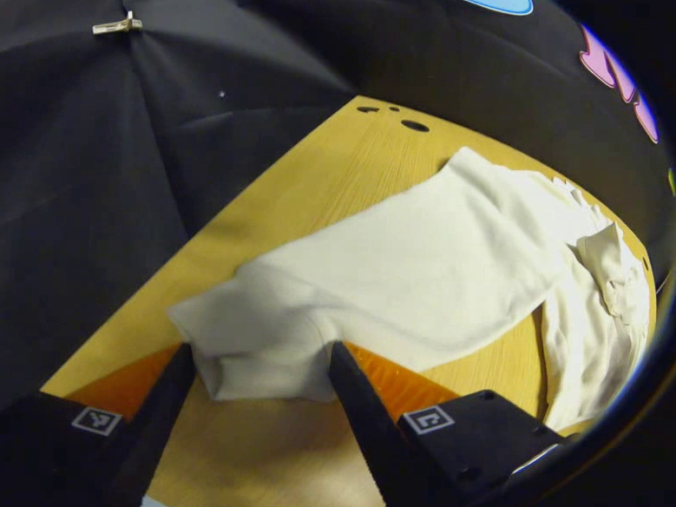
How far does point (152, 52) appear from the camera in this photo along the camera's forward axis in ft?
0.915

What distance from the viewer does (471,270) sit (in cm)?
22.5

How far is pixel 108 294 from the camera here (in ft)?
1.327

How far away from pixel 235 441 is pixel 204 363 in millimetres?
56

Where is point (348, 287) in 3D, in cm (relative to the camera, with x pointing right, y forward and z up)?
(0.8, 18.8, -2.6)

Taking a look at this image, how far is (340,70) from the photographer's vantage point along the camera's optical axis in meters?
0.462

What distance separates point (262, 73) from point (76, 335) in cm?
71.8

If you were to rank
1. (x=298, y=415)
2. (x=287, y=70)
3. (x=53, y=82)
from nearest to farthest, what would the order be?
(x=298, y=415)
(x=53, y=82)
(x=287, y=70)

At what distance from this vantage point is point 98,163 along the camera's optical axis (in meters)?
0.308

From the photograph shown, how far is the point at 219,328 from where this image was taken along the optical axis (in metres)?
0.147

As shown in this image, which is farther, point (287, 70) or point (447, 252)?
point (287, 70)

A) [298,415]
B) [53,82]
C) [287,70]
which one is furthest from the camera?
[287,70]

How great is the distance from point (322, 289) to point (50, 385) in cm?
21.3

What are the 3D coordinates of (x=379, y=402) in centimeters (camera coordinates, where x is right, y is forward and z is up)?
(2.0, 9.4, -6.5)

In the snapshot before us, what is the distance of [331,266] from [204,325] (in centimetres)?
9.7

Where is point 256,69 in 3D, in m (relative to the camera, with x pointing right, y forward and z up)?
(-0.129, 0.413, 0.405)

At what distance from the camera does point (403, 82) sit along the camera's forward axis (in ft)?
1.496

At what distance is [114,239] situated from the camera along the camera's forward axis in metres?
0.394

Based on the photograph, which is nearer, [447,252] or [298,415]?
[298,415]

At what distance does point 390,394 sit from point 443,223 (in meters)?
0.197

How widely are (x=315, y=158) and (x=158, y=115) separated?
331 mm

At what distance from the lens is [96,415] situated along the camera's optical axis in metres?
0.048
